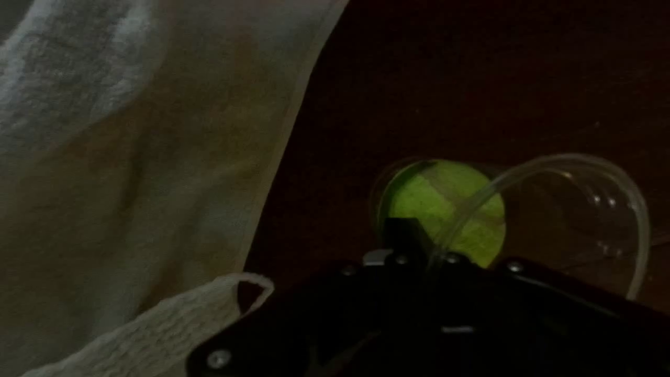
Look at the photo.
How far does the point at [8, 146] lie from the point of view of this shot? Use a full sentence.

In camera coordinates, the point at [8, 146] has a depth of 137 millimeters.

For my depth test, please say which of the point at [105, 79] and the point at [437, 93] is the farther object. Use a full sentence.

Of the point at [105, 79] and the point at [437, 93], the one with the larger depth is the point at [437, 93].

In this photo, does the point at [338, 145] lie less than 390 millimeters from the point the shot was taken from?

yep

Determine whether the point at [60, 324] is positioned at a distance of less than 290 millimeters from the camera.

yep

